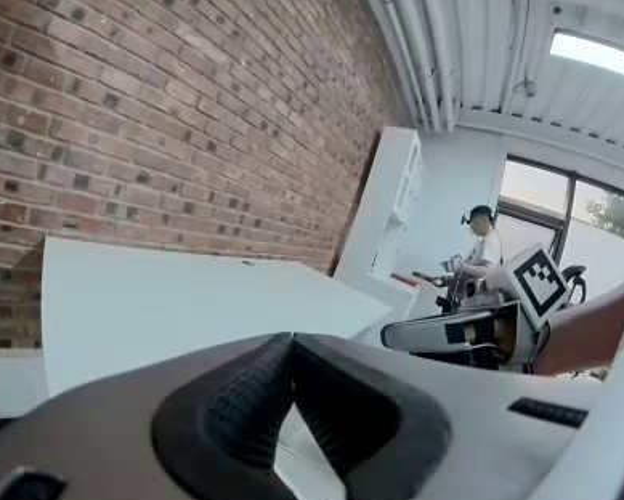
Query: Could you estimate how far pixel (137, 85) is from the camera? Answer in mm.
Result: 493 mm
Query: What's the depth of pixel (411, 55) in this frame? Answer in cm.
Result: 166.1 cm
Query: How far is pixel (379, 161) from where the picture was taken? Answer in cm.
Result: 182.9 cm
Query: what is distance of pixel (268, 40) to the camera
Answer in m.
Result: 0.764 m
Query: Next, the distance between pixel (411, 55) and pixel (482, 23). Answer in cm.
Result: 67.9 cm
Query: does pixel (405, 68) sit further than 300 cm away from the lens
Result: Nope
